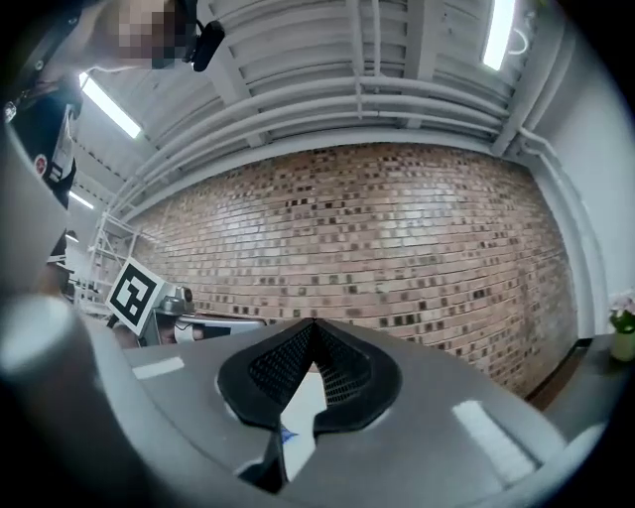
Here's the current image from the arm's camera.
Point 339,187 and point 337,121 differ in depth, and the closer of them is point 339,187.
The depth of point 213,156 exceeds that of point 214,243 by 62.4 cm.
Going straight from point 339,187 to point 213,156 covers 196.2 cm.
Seen from the camera, point 437,167 lies at a depth of 93.1 cm.
Along the camera's viewing axis, point 366,236 is 84.9 cm out.
The photo places point 344,214 at a depth of 92.6 cm.
